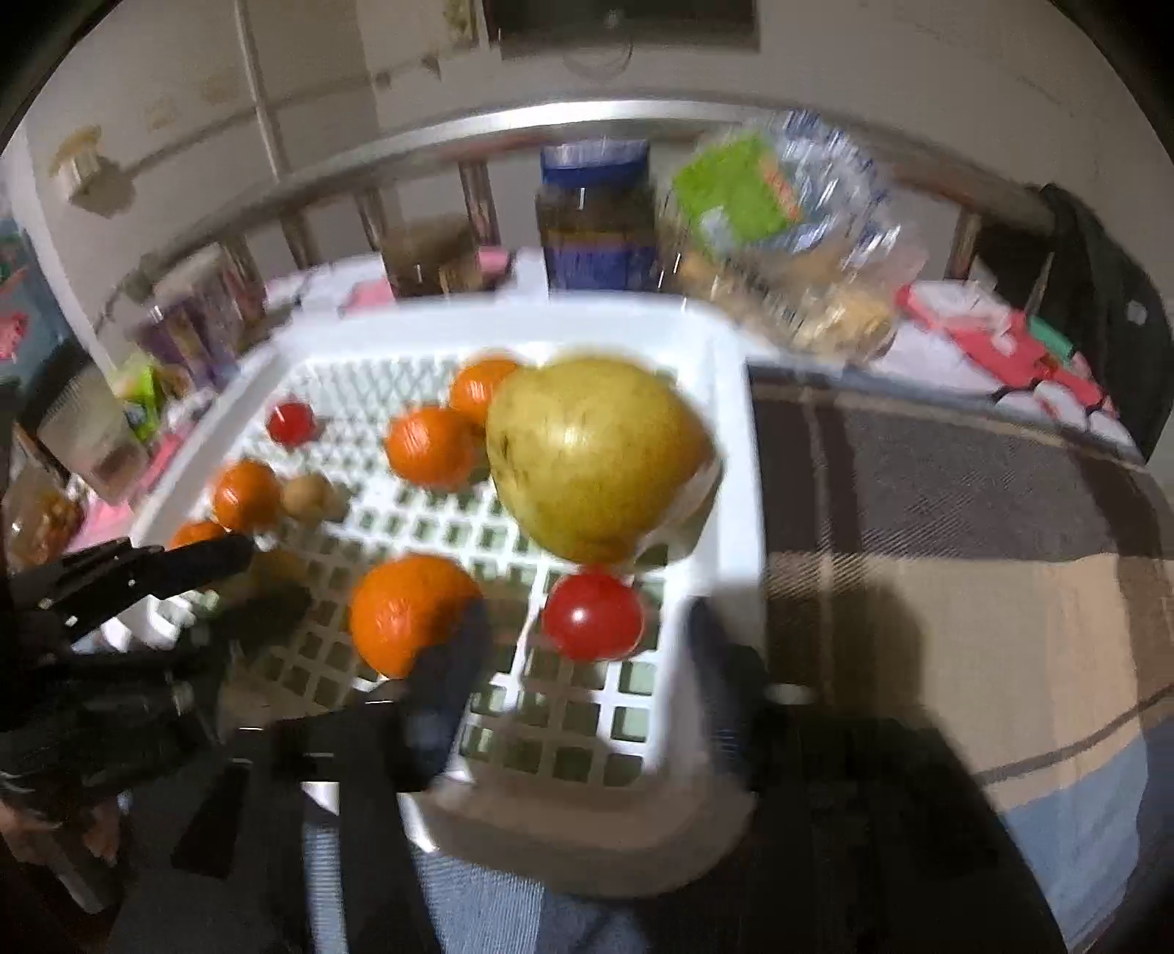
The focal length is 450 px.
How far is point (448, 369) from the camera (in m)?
0.248
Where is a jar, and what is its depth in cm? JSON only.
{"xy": [596, 200], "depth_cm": 20.4}
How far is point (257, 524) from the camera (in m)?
0.176
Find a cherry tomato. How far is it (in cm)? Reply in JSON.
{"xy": [593, 617], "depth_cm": 12.5}
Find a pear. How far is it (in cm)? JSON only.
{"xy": [596, 452], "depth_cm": 11.0}
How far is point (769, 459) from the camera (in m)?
0.200
